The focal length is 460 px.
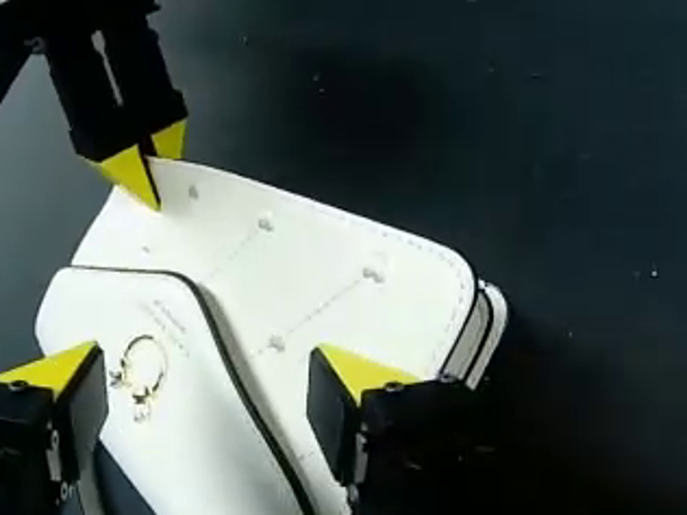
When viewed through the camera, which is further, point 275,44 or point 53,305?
point 275,44

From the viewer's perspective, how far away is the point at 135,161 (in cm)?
18.2

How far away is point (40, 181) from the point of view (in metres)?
0.366

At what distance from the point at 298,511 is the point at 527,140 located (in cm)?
15.9

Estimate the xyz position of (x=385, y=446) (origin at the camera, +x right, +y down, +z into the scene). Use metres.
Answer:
(0.010, 0.035, 0.082)

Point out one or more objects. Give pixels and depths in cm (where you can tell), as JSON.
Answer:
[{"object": "gold ring clasp", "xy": [144, 372]}, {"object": "bag", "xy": [272, 322], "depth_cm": 14.9}]

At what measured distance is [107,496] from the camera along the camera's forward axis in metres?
0.216

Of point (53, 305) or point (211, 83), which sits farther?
point (211, 83)

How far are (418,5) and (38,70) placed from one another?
1.742 ft

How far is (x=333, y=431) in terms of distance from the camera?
99 mm

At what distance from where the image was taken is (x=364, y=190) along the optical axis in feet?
0.683

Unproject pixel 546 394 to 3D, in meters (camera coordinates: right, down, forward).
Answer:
(0.076, 0.050, 0.150)

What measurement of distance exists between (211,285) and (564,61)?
0.589 ft

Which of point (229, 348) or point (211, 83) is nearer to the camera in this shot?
point (229, 348)

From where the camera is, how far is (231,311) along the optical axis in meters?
0.160

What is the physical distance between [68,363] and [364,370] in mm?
69

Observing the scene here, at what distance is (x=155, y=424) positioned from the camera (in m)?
0.155

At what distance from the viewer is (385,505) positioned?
7.4cm
